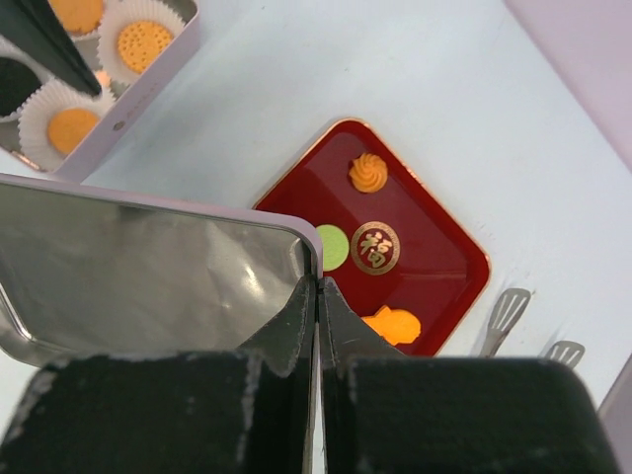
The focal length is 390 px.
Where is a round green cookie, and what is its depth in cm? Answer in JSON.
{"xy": [334, 239], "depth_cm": 38.2}
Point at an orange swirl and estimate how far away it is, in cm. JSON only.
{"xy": [369, 172], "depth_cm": 39.3}
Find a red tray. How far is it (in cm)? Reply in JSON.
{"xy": [437, 276], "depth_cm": 42.3}
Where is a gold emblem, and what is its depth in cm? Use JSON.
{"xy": [376, 241], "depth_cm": 40.4}
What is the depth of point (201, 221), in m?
0.16
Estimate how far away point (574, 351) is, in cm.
46.8
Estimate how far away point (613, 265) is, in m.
0.50
